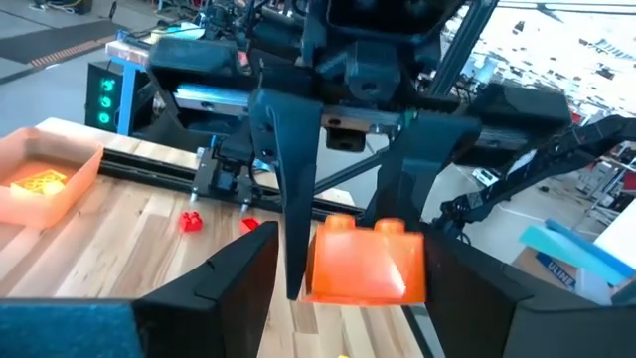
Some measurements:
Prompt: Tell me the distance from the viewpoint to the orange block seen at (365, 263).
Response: 10.3 centimetres

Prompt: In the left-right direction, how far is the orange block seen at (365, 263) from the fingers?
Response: right by 0.4 centimetres

